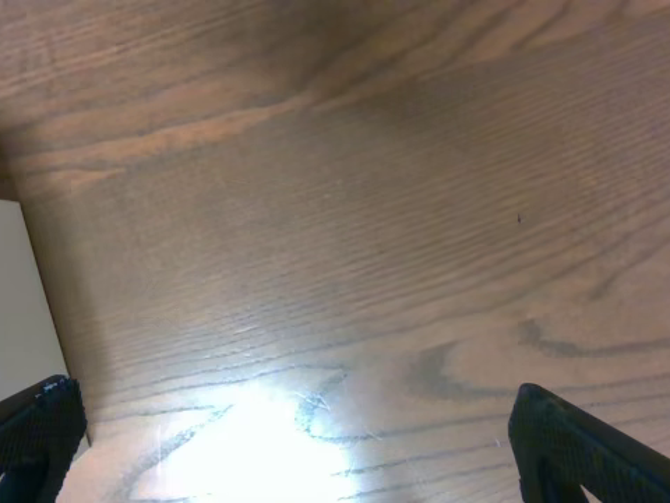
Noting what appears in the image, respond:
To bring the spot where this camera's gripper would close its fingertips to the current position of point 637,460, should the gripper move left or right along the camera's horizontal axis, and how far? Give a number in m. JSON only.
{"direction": "right", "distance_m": 0.052}

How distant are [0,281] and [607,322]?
0.400 meters

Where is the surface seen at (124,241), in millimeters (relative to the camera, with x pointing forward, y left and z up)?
(309, 150, 7)

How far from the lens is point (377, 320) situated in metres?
0.320

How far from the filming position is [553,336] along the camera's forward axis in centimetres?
32.7

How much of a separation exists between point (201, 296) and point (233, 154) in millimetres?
103

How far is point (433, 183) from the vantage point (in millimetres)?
321

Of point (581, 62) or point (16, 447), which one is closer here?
point (16, 447)

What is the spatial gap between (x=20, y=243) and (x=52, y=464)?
0.269m

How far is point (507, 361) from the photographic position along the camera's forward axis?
32.6 cm

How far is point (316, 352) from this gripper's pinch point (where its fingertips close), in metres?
0.227

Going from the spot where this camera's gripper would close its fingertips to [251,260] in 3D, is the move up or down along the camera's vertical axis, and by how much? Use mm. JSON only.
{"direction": "up", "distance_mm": 28}

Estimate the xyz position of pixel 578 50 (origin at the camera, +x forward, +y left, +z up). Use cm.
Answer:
(32.5, -16.6, 13.7)

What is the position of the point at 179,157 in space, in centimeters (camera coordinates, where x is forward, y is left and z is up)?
(31.0, 11.0, 6.7)

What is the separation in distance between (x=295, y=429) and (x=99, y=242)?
19.2 cm

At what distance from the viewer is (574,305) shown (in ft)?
1.075

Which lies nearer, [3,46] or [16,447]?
[16,447]

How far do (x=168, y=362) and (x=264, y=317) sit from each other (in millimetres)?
76

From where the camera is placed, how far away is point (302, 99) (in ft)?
1.033

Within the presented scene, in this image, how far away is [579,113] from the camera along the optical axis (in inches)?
12.83

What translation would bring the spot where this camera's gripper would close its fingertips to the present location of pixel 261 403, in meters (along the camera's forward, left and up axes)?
(0.222, 0.043, -0.073)

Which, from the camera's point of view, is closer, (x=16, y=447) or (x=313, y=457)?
(x=16, y=447)

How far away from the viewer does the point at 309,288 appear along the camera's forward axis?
0.317 meters

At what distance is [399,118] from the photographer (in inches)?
12.55

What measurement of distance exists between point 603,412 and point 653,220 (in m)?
0.137
